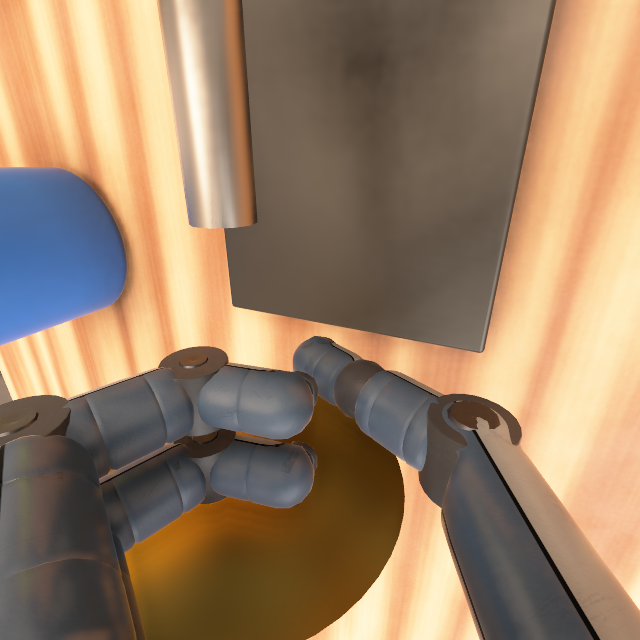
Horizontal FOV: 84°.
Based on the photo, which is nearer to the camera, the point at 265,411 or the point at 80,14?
the point at 265,411

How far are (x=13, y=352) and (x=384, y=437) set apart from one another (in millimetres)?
465

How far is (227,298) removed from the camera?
22.9 centimetres

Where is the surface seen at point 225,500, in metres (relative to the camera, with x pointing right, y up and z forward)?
(-0.029, -0.054, 0.107)

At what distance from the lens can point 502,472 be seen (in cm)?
6.5

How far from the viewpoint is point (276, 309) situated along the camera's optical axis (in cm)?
18.5

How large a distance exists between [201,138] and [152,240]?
19.0cm

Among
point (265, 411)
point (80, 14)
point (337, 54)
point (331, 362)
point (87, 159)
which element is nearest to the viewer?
point (265, 411)

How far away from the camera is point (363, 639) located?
1.001 feet

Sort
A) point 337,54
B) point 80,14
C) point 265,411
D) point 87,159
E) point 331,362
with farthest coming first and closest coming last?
point 87,159 → point 80,14 → point 337,54 → point 331,362 → point 265,411

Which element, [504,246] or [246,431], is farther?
[504,246]

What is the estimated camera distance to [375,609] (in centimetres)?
28.2

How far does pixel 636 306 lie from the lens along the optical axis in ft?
0.457

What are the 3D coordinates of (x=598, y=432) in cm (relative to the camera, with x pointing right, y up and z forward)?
(12.7, -5.1, 16.2)

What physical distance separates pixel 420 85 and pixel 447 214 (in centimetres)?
4.5

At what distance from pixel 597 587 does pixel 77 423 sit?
3.39 inches

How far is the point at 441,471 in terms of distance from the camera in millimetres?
79

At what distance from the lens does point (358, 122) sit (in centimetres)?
13.6

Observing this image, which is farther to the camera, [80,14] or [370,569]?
[80,14]

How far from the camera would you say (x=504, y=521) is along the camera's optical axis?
5.8 centimetres

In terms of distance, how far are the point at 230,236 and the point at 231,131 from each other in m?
0.111

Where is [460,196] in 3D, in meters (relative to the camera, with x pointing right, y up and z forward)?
(0.051, 0.045, 0.130)

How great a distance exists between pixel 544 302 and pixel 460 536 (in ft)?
0.407
